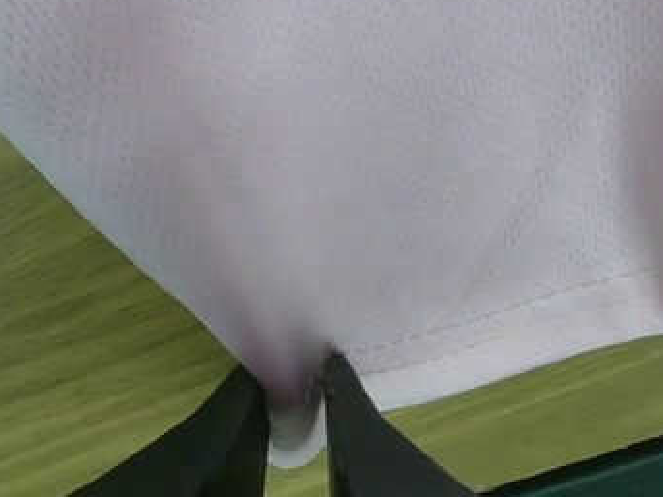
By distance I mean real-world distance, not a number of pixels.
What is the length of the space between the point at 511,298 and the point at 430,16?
0.186 ft

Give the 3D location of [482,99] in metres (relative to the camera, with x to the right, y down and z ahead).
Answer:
(0.022, -0.021, 0.110)

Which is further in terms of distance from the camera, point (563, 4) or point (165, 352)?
point (165, 352)

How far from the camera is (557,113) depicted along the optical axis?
113mm

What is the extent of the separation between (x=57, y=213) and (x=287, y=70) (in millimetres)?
43

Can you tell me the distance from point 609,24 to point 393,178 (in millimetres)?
37

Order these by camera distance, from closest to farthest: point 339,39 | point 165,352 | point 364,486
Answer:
point 364,486, point 339,39, point 165,352

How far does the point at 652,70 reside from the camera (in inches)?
4.25

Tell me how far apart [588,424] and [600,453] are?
16mm

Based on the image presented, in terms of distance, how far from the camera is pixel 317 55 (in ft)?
0.338

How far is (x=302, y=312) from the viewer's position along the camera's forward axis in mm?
135

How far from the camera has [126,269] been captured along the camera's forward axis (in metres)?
0.127

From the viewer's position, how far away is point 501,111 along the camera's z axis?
112mm

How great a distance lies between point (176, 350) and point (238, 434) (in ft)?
0.148

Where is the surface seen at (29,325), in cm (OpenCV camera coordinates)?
(-5.3, 1.4, 13.3)

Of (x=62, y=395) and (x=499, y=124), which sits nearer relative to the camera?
(x=499, y=124)

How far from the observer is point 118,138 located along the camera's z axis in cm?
10.6

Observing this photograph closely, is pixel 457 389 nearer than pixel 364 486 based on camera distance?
No

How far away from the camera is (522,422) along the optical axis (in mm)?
176

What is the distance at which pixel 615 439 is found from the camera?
0.187 metres

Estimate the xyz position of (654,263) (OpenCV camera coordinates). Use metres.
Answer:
(0.056, 0.003, 0.132)

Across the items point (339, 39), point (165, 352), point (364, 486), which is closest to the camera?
point (364, 486)

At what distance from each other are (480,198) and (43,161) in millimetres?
66
